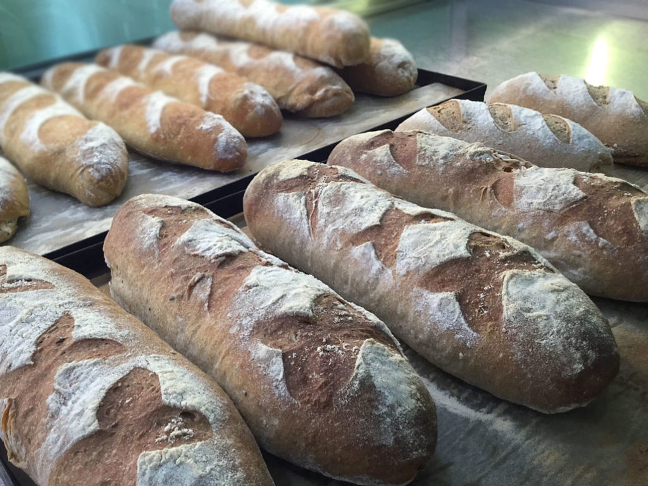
From the viewpoint of this photo, the scored bread crust at pixel x=438, y=285 is 21 inches away.
